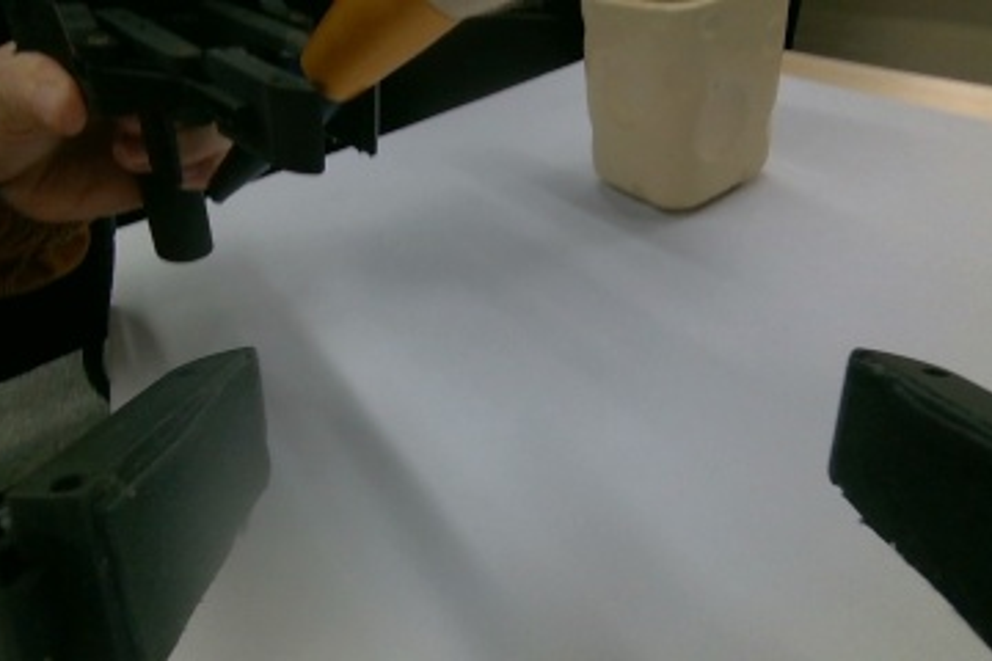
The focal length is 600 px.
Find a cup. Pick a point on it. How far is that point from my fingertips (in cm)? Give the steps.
Where the fingertips would meet: at (542, 364), depth ≈ 11.2 cm
Cup: at (679, 53), depth ≈ 27.3 cm
Ahead = object depth - fingertip depth = 27.3 - 11.2 = 16.1 cm
Right of the fingertips ≈ 7.6 cm
Down from the fingertips ≈ -13.3 cm
Straight-line distance = √(ahead² + right² + down²) = √(16.1² + 7.6² + (-13.3)²) = 22.2 cm
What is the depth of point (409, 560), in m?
0.200
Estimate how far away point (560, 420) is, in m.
0.235
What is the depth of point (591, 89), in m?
0.331
